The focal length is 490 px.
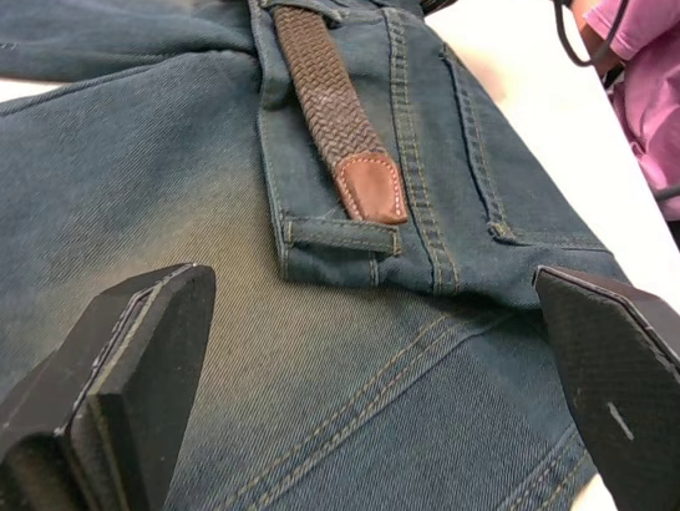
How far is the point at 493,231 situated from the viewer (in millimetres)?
226

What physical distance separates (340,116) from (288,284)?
90mm

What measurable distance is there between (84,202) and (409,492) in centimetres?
14.9

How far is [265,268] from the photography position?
0.618 feet

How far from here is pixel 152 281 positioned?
3.20 inches

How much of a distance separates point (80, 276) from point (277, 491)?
95mm

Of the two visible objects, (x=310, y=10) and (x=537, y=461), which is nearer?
(x=537, y=461)

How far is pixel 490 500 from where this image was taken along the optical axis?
0.16 meters

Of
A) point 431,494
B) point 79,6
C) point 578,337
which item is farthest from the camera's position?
point 79,6

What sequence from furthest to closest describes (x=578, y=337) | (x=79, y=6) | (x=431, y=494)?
(x=79, y=6) → (x=431, y=494) → (x=578, y=337)

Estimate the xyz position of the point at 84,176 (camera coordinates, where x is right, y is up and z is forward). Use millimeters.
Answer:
(-94, 29, 180)

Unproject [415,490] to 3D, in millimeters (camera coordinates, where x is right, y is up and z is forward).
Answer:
(24, -76, 157)

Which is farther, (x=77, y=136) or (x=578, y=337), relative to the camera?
(x=77, y=136)

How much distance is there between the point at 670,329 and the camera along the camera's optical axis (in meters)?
0.07

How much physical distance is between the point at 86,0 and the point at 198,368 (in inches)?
8.96

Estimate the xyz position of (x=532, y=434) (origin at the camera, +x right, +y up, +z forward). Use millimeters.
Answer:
(72, -67, 180)

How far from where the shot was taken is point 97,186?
0.18 meters

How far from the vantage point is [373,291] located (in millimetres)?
197

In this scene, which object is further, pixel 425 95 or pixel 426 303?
pixel 425 95

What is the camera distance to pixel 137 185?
0.18 m

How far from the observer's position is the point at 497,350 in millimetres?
199

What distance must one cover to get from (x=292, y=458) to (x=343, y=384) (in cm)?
3.1

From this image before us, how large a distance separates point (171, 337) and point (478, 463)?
0.436 ft
